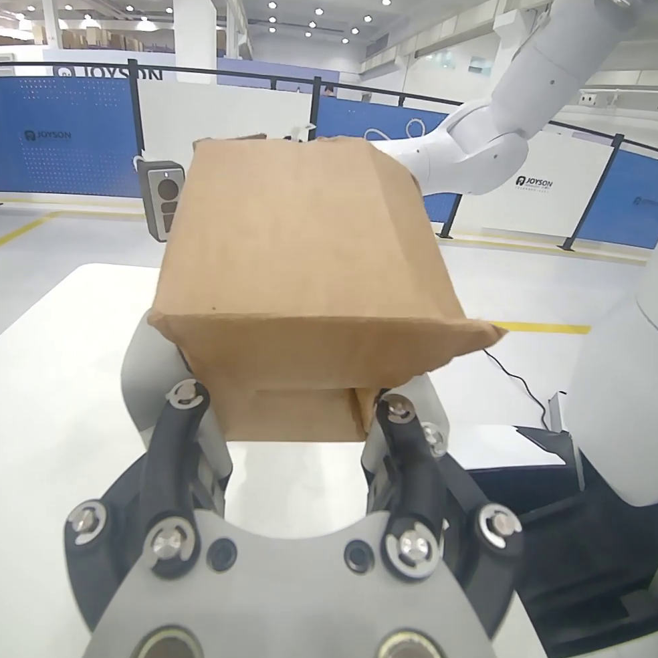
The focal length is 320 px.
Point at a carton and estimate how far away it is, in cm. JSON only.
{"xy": [299, 237], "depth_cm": 8.3}
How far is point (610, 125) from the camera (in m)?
3.647
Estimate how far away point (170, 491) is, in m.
0.068
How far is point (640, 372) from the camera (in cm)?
28.9
